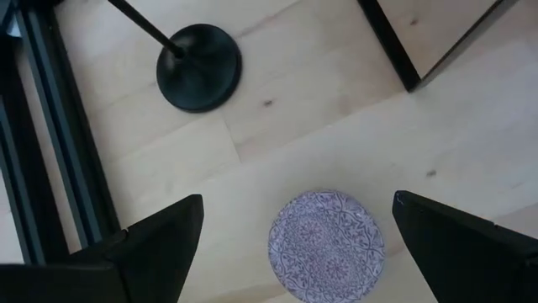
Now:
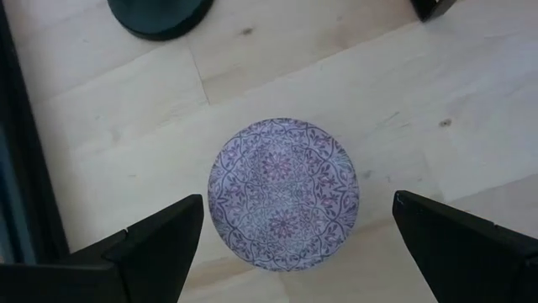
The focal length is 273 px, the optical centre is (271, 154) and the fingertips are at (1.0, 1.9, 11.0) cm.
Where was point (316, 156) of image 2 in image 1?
[332, 212]
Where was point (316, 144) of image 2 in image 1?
[328, 204]
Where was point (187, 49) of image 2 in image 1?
[222, 118]
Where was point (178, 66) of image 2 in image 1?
[215, 132]
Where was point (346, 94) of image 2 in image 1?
[352, 151]
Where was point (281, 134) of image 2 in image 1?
[302, 210]
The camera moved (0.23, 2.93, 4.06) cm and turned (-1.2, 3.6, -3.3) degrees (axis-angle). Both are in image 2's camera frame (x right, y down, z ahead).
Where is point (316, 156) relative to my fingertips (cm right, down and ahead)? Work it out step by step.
Match in image 1: (332, 212)
Lens distortion: small
Without the rotation = (332, 212) rotated by (1.2, -3.6, 3.3) degrees = (311, 208)
Shift in y = 208 − 156 = 52 px
Pixels from centre = 208 − 154 = 54 px
Depth = (focal length × move down − pixels from centre × move ahead) / shift = (273 × 2.93 − 54 × 4.06) / 52 = (799.89 − 219.24) / 52 = 580.65 / 52 = 11.2 cm
Right of the camera = (x − centre x) × depth / focal length = (316 − 271) × 11.2 / 273 = 1.8 cm
Down from the camera = (y − centre y) × depth / focal length = (156 − 154) × 11.2 / 273 = 0.1 cm
From the fingertips = (right, down, depth) − fingertips = (1.8, 0.1, 11.2) − (1.0, 1.9, 11.0) = (0.8, -1.8, 0.2) cm
Would the fingertips close on that exact spot? maybe
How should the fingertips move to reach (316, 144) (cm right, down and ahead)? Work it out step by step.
Match in image 1: (328, 204)
Lens distortion: small
Without the rotation = (328, 204) rotated by (1.2, -3.6, 3.3) degrees = (307, 200)
Shift in y = 200 − 144 = 56 px
Pixels from centre = 200 − 154 = 46 px
Depth = (focal length × move down − pixels from centre × move ahead) / shift = (273 × 2.93 − 46 × 4.06) / 56 = (799.89 − 186.76) / 56 = 613.13 / 56 = 10.9 cm
Right of the camera = (x − centre x) × depth / focal length = (316 − 271) × 10.9 / 273 = 1.8 cm
Down from the camera = (y − centre y) × depth / focal length = (144 − 154) × 10.9 / 273 = -0.4 cm
From the fingertips = (right, down, depth) − fingertips = (1.8, -0.4, 10.9) − (1.0, 1.9, 11.0) = (0.8, -2.3, -0.1) cm
Would the fingertips close on that exact spot? no
